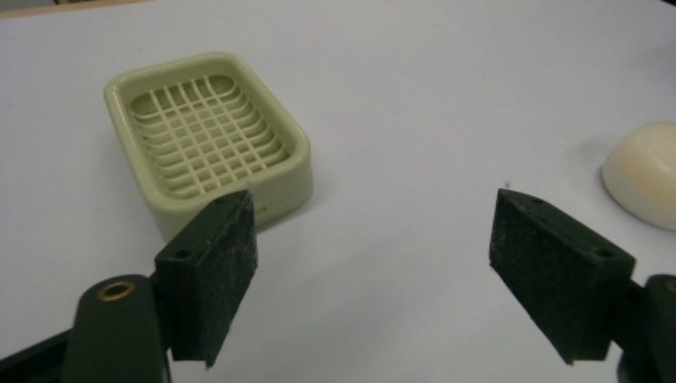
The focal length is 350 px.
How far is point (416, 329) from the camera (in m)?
0.154
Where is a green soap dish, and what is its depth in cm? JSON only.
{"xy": [209, 136], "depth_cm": 20.0}
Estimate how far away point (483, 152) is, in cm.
23.4
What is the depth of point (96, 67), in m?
0.262
